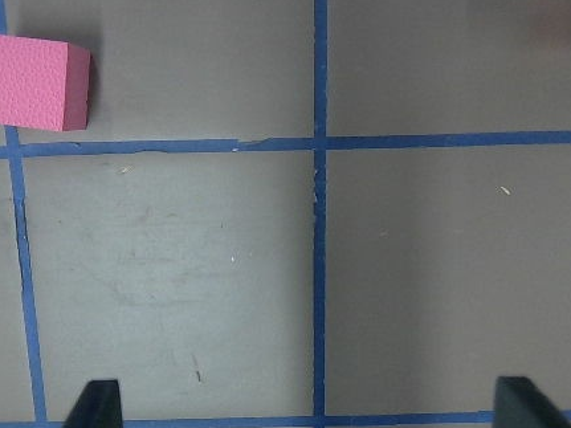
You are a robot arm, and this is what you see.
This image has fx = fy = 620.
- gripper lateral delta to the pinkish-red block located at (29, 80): left 17.5 centimeters
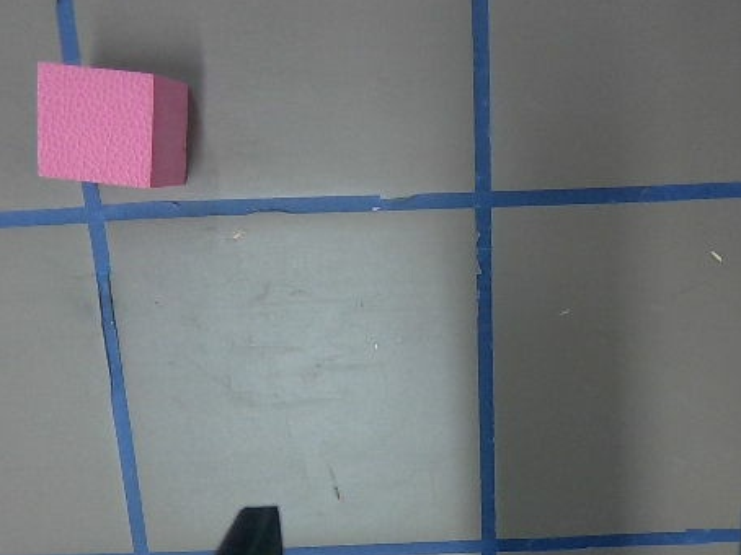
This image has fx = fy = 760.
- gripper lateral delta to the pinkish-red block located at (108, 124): left 20.1 centimeters
